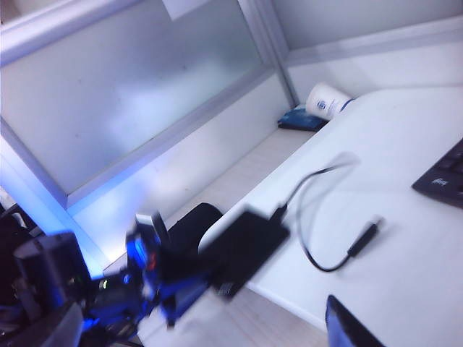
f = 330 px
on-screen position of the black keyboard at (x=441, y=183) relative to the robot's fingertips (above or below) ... Above.
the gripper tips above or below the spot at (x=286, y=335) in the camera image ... Above.
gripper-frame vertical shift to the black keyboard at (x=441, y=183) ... Down by 11 cm.
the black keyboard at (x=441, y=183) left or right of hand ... Right.
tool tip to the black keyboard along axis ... 24 cm.
